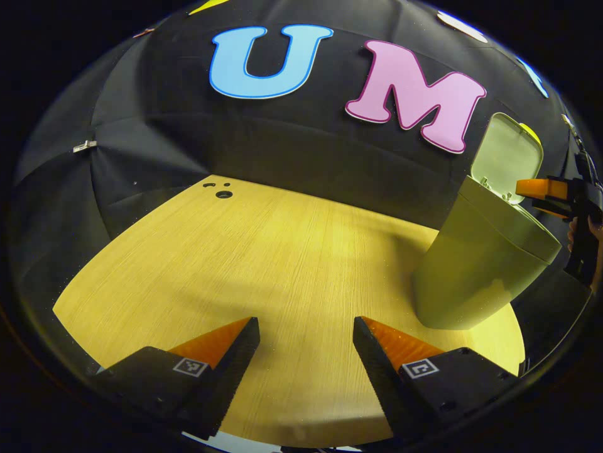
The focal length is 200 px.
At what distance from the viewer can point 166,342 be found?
19.8 centimetres

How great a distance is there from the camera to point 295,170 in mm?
610

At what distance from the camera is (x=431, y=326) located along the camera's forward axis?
0.964 feet

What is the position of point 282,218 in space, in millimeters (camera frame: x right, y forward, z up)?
(-53, 553, 27)

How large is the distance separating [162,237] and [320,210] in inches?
18.14

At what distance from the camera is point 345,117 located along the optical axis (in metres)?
0.46

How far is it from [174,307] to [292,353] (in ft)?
0.67

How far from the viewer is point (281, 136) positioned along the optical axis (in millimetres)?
537

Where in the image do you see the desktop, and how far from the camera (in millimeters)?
(252,251), 415 millimeters

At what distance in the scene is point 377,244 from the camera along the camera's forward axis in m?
0.53

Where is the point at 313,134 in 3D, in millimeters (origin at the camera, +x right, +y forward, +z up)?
(34, 512, 294)

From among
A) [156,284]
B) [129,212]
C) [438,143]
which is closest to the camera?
[156,284]

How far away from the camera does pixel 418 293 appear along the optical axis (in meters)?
0.36

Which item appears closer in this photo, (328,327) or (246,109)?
(328,327)

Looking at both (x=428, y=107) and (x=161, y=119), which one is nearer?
(x=428, y=107)

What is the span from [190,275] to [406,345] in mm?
356

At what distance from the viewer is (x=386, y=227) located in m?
0.62

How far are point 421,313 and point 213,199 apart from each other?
2.112 ft
